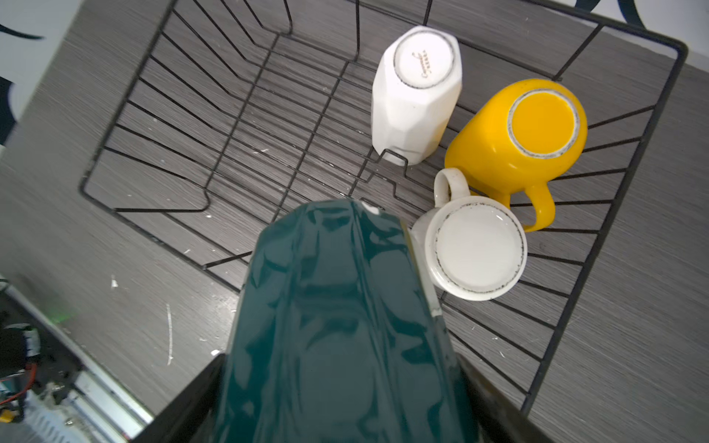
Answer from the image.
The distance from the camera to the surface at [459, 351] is 298 mm.
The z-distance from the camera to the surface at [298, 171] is 332 mm.
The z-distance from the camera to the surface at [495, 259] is 202 mm.
